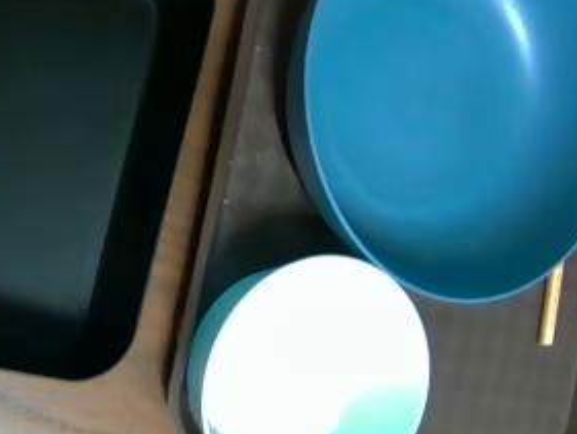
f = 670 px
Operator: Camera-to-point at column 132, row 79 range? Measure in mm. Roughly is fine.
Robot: about 301 millimeters
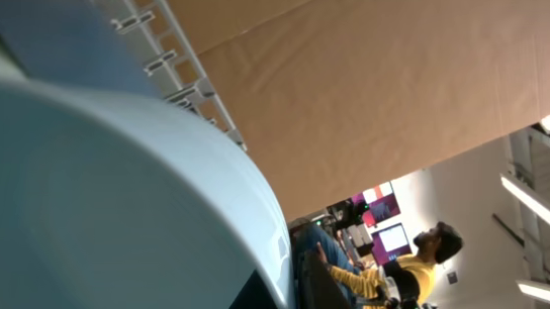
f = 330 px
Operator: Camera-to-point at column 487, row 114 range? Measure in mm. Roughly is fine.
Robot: about 646 millimeters
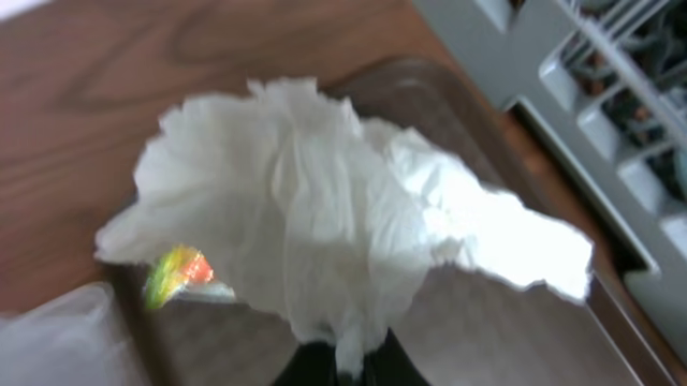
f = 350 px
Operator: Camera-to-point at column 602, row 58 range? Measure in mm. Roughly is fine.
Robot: about 197 millimeters
